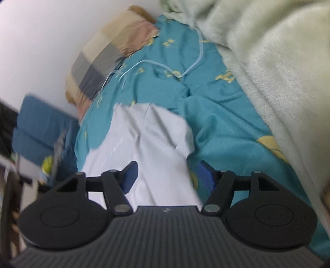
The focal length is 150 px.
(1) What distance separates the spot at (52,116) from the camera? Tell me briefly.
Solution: Maybe 106.7 cm.
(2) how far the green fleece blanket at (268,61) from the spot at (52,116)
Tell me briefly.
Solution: 145.8 cm
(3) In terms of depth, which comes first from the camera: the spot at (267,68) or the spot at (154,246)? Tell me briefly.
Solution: Looks like the spot at (154,246).
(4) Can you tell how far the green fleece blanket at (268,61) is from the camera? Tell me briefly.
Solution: 10.7 cm.
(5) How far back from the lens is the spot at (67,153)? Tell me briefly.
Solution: About 88.9 cm from the camera.
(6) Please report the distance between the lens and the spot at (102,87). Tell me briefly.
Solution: Roughly 78.9 cm from the viewpoint.
